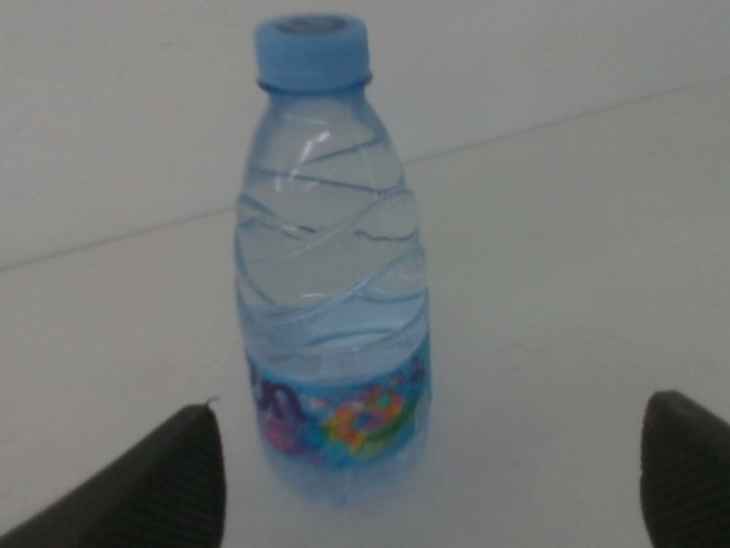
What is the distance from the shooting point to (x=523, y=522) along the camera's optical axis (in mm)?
245

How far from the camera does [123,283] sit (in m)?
0.396

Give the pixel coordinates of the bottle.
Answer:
[330, 274]

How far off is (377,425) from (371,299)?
49 mm

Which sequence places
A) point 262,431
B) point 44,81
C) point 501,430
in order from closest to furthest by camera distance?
1. point 262,431
2. point 501,430
3. point 44,81

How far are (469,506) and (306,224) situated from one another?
12.6 centimetres

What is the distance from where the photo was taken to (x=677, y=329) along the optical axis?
0.331 m

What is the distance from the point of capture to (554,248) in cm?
40.1

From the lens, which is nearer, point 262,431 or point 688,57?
point 262,431

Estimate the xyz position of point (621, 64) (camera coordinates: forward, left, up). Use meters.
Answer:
(0.568, -0.215, 0.176)

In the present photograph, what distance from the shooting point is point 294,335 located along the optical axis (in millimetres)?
214

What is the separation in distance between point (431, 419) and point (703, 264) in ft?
0.644

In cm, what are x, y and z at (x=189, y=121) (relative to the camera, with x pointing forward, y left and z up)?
(42.8, 10.6, 9.3)

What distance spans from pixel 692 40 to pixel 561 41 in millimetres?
154

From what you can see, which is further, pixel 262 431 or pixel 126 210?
pixel 126 210

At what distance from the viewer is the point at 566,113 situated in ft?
1.854

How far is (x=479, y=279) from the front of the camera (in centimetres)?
37.9

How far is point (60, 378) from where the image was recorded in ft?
1.085
